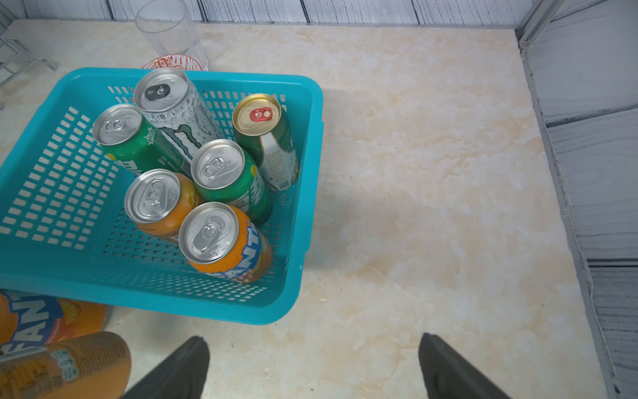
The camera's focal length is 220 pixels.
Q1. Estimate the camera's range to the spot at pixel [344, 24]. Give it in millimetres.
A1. That's 456 millimetres.

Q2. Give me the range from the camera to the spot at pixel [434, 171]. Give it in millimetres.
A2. Close to 330 millimetres.

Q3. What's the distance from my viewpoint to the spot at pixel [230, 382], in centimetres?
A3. 25.9 centimetres or so.

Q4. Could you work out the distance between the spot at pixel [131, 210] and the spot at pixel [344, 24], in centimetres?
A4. Somewhere around 49.1 centimetres.

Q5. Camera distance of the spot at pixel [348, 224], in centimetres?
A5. Close to 31.1 centimetres.

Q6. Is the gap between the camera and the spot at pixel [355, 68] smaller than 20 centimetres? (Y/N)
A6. N.

